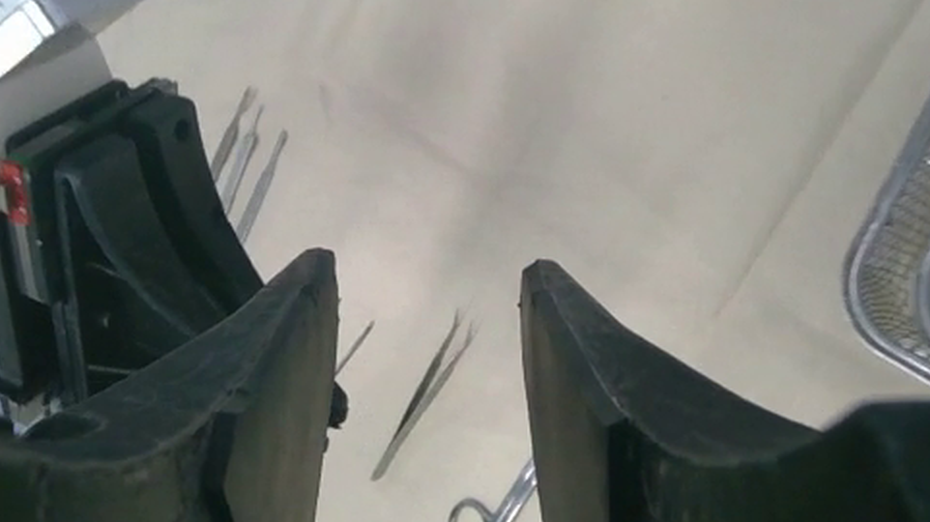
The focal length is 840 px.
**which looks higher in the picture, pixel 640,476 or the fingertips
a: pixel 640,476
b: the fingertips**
b: the fingertips

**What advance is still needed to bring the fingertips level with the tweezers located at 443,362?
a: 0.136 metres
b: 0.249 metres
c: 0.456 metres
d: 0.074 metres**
a: 0.136 metres

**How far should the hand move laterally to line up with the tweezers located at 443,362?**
0.004 metres right

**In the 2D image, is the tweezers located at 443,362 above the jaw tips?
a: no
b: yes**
a: no

